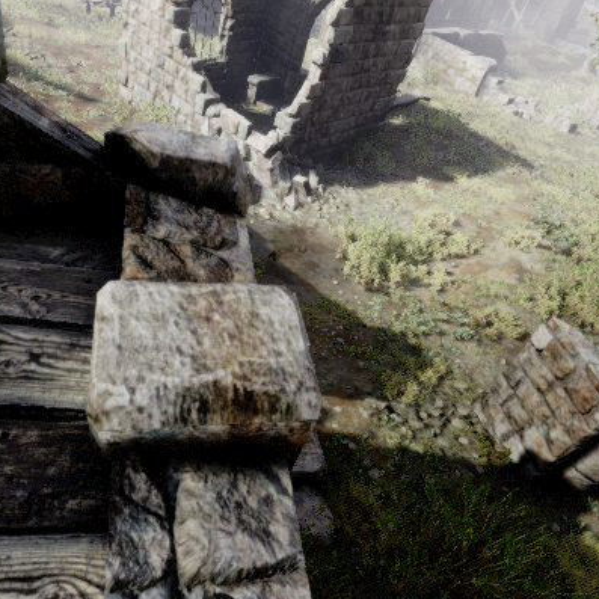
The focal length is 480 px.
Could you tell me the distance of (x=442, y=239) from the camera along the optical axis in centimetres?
1127

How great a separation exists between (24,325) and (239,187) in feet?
4.33

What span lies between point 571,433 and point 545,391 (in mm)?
565

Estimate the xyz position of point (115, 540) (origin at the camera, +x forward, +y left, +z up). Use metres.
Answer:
(1.33, 0.52, -0.69)

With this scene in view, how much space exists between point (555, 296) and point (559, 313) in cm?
35

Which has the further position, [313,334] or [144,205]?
[313,334]

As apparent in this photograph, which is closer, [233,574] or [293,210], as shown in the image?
[233,574]

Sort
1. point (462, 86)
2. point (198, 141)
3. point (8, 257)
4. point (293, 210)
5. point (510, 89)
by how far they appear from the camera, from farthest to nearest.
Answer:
point (510, 89) > point (462, 86) > point (293, 210) > point (198, 141) > point (8, 257)

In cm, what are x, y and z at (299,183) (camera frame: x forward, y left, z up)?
(1222, 3, 291)

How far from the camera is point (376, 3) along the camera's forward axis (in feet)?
39.7

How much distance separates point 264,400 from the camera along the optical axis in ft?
5.23

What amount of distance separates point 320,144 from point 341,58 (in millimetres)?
2457

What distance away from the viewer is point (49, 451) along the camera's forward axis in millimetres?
1556

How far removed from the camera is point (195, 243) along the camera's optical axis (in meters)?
2.29

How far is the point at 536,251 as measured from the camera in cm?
1116

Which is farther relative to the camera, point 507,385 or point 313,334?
point 313,334

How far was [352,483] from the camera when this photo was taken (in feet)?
18.0

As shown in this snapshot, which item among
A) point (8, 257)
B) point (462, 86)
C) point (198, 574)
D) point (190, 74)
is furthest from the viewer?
point (462, 86)

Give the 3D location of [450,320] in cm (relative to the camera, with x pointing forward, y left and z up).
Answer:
(939, -287, -41)

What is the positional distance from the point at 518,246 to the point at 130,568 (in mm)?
11349

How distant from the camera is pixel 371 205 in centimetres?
1293

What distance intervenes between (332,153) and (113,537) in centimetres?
1458

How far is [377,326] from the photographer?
342 inches
